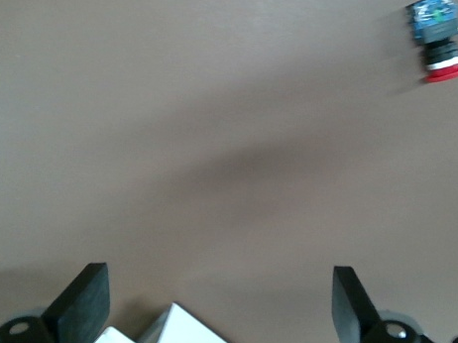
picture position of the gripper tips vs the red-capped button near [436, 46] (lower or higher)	lower
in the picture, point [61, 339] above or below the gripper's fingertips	below
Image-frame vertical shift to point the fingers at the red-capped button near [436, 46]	up
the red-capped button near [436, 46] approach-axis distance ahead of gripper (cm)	20.9
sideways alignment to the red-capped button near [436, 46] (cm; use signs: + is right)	+18.9
